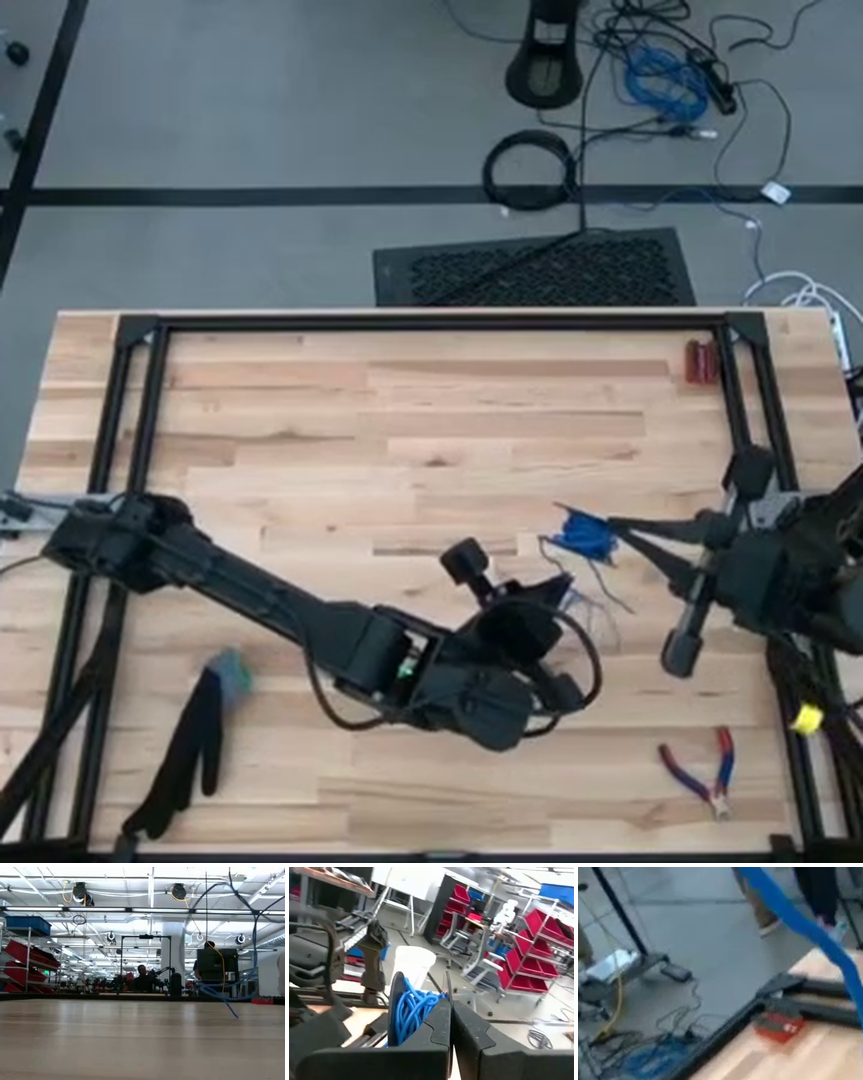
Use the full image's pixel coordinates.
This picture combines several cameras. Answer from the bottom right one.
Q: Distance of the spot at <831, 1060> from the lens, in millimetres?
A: about 532 mm
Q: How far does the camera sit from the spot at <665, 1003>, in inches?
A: about 109.7 in
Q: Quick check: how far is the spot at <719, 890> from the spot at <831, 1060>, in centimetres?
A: about 392.5 cm
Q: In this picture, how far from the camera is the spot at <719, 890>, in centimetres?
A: about 436.1 cm
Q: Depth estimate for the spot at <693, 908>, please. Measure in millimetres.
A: about 4209 mm
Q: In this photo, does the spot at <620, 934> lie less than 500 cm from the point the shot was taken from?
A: yes
